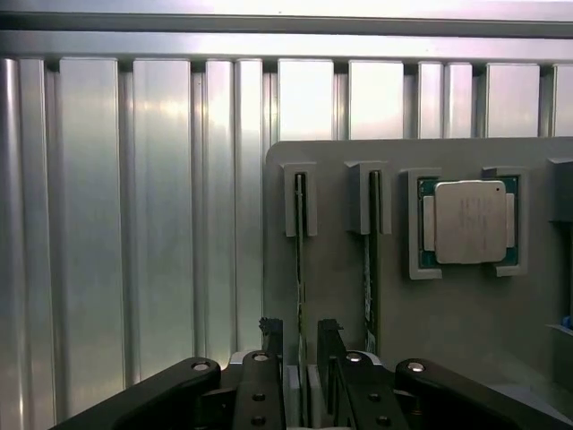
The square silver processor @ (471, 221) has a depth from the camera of 18.1cm.
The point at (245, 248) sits 20.0cm from the camera.
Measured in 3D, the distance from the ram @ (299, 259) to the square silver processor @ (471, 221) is 9.1cm.
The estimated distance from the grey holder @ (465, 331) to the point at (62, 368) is 23.1cm.
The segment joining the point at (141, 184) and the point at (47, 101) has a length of 6.9cm.
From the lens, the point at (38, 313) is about 19.7cm away.
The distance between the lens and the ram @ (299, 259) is 17.9cm.
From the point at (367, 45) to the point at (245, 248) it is 13.4cm.
